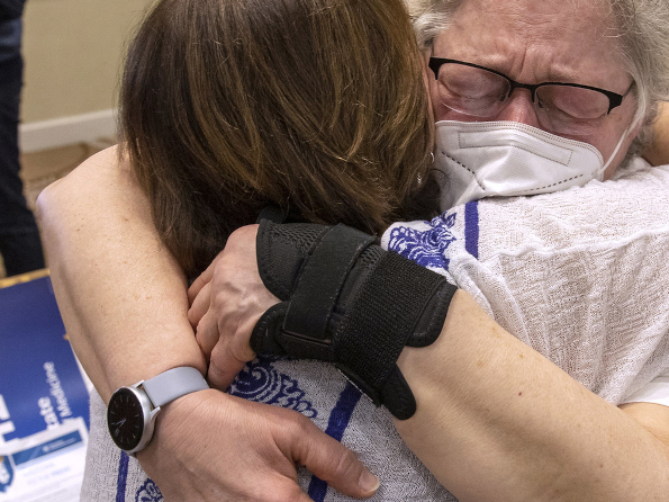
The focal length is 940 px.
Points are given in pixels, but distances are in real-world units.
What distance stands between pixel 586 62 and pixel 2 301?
1.13 metres

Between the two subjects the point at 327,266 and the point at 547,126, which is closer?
the point at 327,266

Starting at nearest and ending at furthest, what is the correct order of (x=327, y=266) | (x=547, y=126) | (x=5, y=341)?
(x=327, y=266)
(x=547, y=126)
(x=5, y=341)

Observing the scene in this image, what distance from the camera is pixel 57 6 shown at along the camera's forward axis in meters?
5.62

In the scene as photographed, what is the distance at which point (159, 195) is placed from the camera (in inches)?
34.0

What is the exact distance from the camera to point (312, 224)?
0.72 metres

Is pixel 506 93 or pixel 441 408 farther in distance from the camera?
pixel 506 93

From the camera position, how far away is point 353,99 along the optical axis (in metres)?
0.76

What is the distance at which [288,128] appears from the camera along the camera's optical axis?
29.8 inches

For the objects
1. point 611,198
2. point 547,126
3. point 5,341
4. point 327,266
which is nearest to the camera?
point 327,266

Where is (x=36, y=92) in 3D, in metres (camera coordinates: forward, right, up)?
(5.67, -1.75, 0.93)

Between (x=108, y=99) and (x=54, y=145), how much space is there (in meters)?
0.50

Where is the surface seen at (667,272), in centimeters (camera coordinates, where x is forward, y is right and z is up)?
(76, 28, -2)

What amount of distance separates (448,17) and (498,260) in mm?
387

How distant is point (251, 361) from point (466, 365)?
0.65 feet

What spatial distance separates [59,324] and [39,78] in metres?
4.31

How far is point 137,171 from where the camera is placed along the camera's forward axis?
88cm

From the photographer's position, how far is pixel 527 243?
28.7 inches

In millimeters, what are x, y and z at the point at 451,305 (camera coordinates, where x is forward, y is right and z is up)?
(674, 85, -40)

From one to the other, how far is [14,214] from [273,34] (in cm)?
267

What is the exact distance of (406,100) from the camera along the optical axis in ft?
2.60

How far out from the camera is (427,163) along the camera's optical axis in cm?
86

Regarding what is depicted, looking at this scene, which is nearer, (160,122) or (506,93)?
(160,122)
